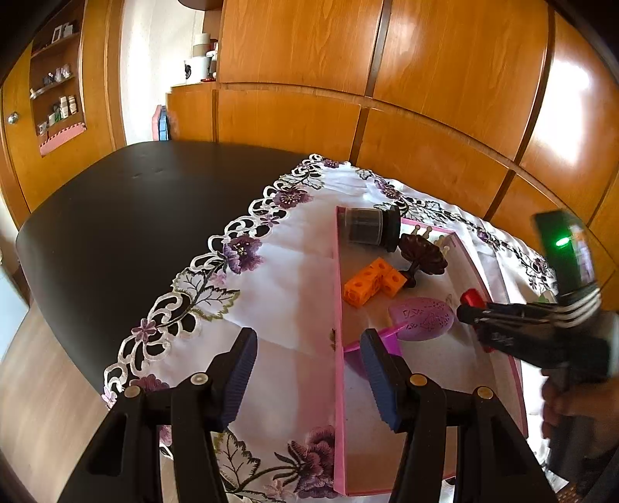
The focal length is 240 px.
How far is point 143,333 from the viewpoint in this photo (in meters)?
0.18

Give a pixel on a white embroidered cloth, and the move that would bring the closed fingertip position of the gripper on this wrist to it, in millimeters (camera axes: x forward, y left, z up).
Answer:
(271, 279), offset (111, 37, 26)

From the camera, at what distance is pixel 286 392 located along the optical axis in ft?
0.54

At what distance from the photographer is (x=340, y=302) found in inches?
7.59

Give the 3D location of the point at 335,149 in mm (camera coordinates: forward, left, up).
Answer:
(507, -66, 285)

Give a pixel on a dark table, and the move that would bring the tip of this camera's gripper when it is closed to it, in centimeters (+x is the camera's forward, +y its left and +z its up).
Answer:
(135, 209), offset (17.8, 28.3, 13.6)

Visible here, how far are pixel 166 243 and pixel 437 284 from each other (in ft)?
1.13

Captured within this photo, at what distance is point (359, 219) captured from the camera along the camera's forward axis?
0.26m

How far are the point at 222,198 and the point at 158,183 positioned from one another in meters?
0.17

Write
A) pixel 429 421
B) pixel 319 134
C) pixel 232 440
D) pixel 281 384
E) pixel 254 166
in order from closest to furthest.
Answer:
pixel 429 421
pixel 232 440
pixel 281 384
pixel 254 166
pixel 319 134

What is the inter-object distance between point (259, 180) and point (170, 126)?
0.56 m

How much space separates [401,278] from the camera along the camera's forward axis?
0.759 feet

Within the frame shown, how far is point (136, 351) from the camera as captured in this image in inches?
6.45

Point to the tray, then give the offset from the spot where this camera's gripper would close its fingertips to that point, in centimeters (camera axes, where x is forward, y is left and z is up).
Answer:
[339, 310], offset (5.8, -2.6, 0.3)

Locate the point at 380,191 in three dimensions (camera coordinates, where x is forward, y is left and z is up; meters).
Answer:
(0.411, -0.135, 0.147)

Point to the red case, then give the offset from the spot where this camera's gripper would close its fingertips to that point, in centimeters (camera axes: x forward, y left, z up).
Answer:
(470, 299), offset (7.4, -16.9, 0.5)

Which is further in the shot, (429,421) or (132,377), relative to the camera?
(132,377)

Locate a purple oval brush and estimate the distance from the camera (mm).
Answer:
[424,317], 192 mm

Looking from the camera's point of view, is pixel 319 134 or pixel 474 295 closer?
pixel 474 295

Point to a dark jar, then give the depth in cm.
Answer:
(368, 231), 26.4 cm

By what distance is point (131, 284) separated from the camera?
214 mm

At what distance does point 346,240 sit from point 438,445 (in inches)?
9.95

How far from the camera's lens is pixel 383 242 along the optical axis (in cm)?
26.9
